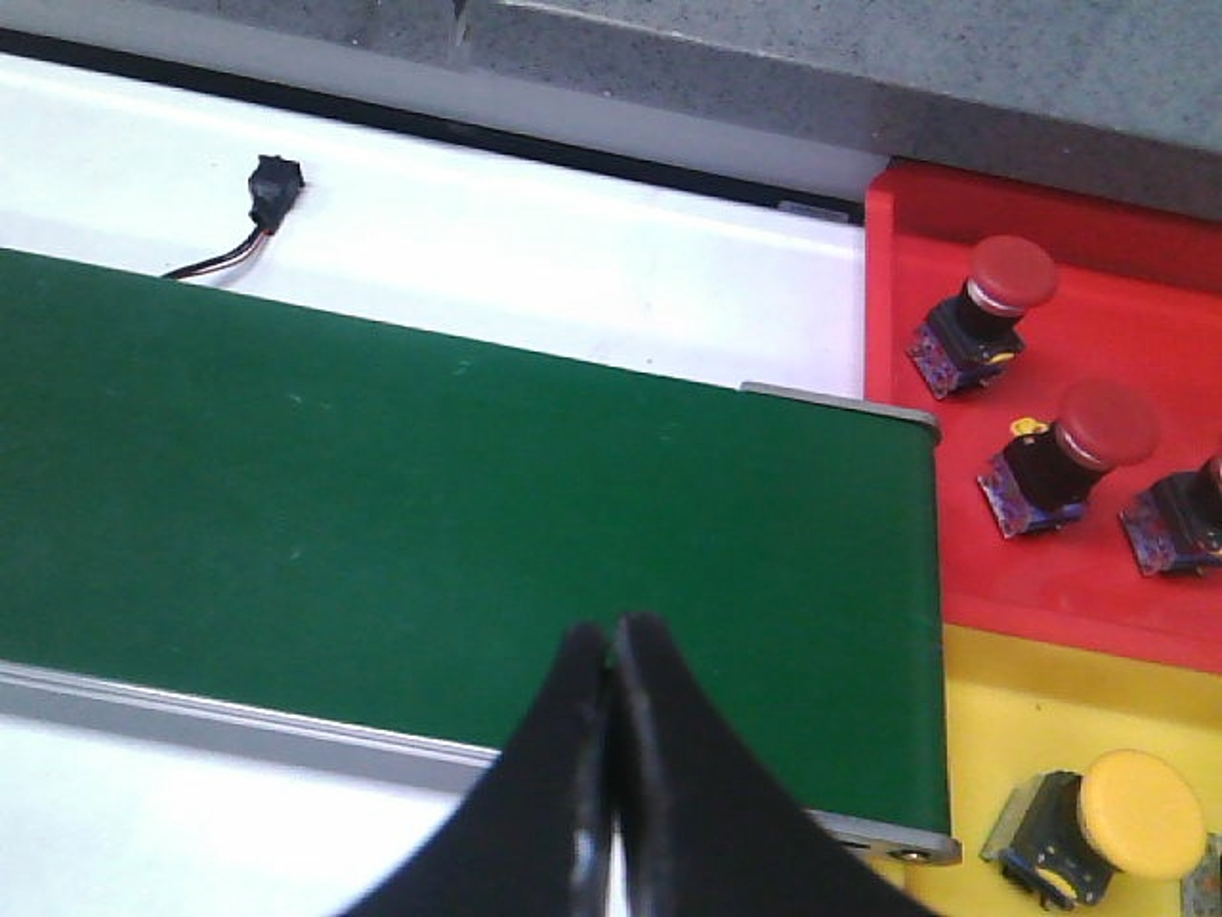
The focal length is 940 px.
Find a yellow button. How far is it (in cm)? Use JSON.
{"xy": [1138, 812], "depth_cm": 28.3}
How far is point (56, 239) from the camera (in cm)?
44.7
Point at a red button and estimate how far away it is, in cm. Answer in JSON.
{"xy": [1012, 268], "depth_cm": 39.4}
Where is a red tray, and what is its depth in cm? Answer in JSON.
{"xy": [1135, 314], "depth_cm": 49.3}
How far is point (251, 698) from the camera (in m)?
0.282
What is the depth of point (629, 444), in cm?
34.1
